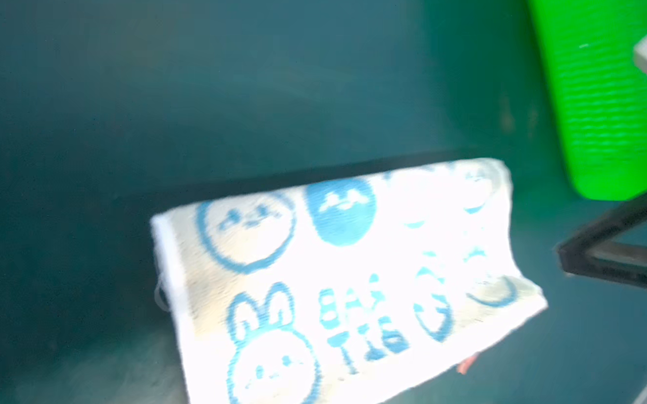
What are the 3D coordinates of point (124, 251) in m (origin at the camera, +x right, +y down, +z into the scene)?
(-0.092, 0.021, 0.149)

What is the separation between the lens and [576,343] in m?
0.333

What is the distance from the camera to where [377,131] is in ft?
0.761

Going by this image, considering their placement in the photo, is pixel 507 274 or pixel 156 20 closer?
pixel 156 20

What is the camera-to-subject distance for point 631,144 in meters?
0.294

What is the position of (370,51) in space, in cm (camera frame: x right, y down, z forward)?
(3.2, -9.9, 23.6)

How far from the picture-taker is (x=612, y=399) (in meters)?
0.359

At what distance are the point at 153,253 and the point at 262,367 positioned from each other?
0.075 meters

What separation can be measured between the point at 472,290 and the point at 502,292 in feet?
0.084

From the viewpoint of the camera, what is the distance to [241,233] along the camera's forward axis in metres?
0.160

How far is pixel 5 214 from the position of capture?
0.426 ft

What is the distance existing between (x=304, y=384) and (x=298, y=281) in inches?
1.97

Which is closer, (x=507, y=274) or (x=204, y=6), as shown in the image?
(x=204, y=6)

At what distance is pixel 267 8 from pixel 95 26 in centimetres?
9.1

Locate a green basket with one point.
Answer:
(604, 62)

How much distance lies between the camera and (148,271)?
0.502ft

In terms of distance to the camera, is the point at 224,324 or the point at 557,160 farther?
the point at 557,160

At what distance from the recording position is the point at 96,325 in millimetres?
140
